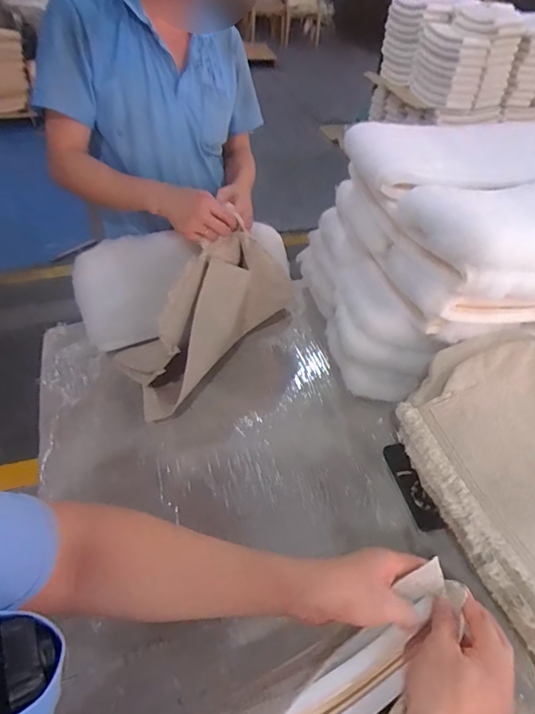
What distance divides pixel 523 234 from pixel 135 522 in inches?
25.51

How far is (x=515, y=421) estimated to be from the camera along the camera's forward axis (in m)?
0.69

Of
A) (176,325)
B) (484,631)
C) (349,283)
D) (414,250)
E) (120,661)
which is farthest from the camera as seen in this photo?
(349,283)

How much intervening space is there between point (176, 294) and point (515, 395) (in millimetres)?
577

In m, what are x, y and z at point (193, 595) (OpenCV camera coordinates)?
(-0.068, 0.219, 0.415)

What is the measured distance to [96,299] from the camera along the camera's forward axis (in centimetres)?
89.0

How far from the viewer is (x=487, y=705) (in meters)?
0.38

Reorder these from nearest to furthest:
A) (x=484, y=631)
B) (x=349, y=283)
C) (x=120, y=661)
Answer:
(x=484, y=631)
(x=120, y=661)
(x=349, y=283)

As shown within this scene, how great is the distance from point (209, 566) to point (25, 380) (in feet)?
6.06

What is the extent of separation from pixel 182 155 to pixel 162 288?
1.189ft

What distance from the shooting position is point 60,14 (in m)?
0.75

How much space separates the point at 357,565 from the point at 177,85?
2.949ft

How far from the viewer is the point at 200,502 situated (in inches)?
31.39

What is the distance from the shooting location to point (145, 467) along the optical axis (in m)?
0.79

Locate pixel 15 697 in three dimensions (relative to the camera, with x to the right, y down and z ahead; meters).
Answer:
(-0.144, 0.194, 0.258)

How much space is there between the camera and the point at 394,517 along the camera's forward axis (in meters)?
0.77

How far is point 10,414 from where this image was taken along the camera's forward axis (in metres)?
1.89

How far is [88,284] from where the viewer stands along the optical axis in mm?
907

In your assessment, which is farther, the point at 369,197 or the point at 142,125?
the point at 142,125

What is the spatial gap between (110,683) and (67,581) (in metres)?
0.32

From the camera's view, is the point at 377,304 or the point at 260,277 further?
the point at 260,277

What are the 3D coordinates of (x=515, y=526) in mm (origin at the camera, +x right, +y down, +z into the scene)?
(328, 223, 599)

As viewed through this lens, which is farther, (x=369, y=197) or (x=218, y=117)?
(x=218, y=117)
